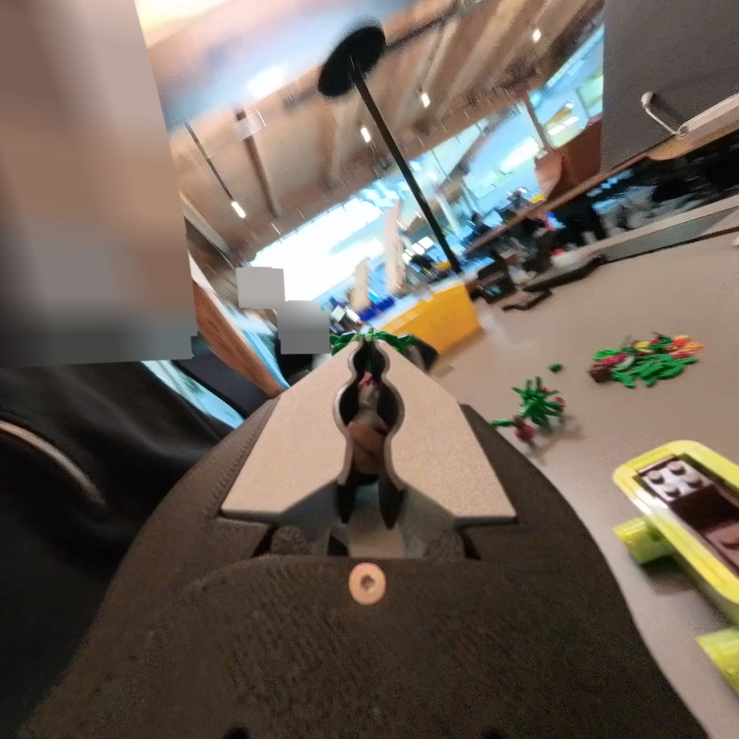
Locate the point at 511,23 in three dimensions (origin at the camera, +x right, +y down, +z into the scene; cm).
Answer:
(202.8, -493.1, 442.1)

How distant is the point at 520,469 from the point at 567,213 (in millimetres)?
2610

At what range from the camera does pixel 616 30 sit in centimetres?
39.3

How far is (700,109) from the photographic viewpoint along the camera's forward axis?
0.314 metres

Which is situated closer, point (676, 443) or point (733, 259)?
point (676, 443)

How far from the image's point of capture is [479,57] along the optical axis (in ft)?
15.534

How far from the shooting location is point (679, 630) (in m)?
0.116

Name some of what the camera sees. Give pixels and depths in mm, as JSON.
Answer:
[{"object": "grey table", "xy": [560, 320], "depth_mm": 425}, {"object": "yellow bin", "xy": [440, 320], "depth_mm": 641}]

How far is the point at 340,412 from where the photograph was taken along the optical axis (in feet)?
0.310

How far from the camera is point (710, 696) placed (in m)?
0.100

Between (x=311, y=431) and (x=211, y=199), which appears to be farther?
(x=211, y=199)

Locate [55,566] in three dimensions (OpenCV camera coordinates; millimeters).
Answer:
(-168, 106, 166)

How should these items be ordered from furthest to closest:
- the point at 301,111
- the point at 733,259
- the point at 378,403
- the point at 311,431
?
the point at 301,111 > the point at 733,259 > the point at 378,403 > the point at 311,431

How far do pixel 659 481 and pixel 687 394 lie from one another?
12.9 cm

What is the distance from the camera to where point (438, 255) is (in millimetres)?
3537

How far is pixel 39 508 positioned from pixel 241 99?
2810 mm

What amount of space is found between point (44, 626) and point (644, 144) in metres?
0.665

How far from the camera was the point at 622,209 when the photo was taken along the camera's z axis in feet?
5.918
